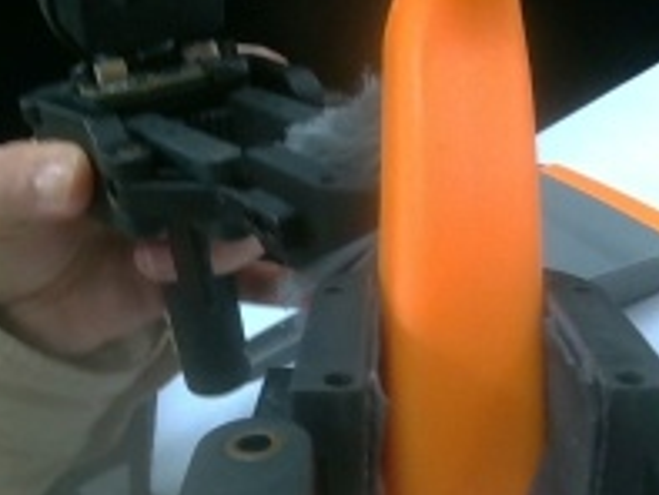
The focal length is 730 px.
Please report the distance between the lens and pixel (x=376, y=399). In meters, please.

0.078 meters.

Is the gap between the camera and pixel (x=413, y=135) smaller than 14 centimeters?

Yes.

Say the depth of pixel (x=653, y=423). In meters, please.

0.070 meters.

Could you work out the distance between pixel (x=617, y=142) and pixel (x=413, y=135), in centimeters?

42.1 centimeters.

